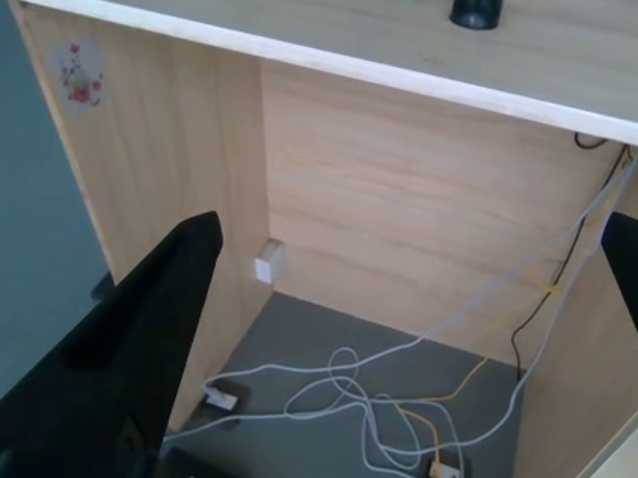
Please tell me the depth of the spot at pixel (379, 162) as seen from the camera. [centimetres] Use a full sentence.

The z-distance from the camera to the spot at pixel (379, 162) is 96.5 centimetres.

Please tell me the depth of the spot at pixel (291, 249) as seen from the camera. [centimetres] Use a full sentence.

The z-distance from the camera to the spot at pixel (291, 249) is 123.8 centimetres.

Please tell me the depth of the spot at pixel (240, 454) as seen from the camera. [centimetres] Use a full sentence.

The z-distance from the camera to the spot at pixel (240, 454) is 112.2 centimetres.

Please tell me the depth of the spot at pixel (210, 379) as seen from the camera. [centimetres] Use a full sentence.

The z-distance from the camera to the spot at pixel (210, 379) is 121.6 centimetres.

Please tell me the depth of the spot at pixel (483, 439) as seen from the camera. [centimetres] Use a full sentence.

The z-distance from the camera to the spot at pixel (483, 439) is 108.3 centimetres.

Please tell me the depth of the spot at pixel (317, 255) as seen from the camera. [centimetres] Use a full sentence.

The z-distance from the camera to the spot at pixel (317, 255) is 122.1 centimetres.

